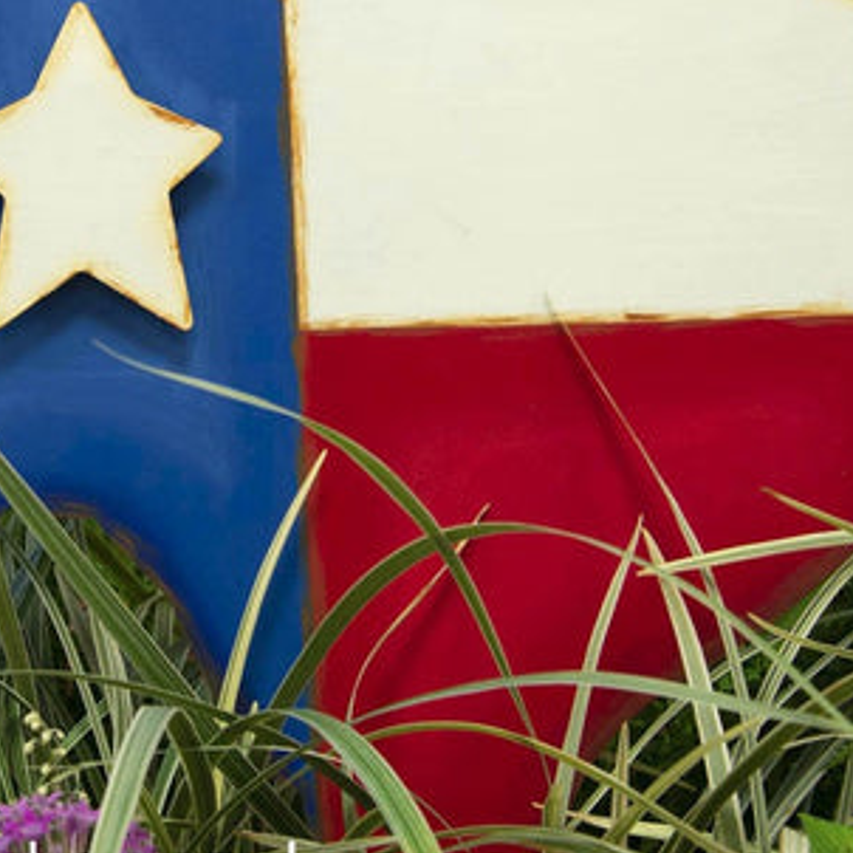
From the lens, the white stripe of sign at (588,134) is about 95.8 cm away.
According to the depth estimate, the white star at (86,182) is 94.8 cm from the camera.
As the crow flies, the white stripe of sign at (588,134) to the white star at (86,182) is 18.3 cm.
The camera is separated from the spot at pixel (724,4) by 96.0 cm.
